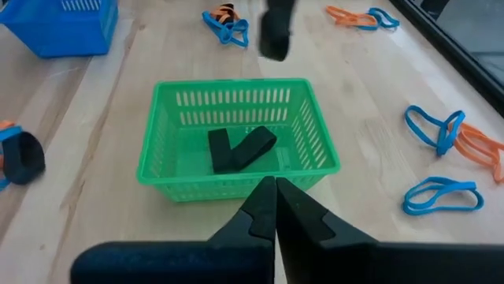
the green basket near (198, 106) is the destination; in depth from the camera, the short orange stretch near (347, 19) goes closer
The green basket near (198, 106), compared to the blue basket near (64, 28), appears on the right side in the image.
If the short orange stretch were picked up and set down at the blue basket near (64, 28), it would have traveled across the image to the left.
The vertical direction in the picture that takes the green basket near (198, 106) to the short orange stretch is up.
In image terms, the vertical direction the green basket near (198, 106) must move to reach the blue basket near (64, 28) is up.
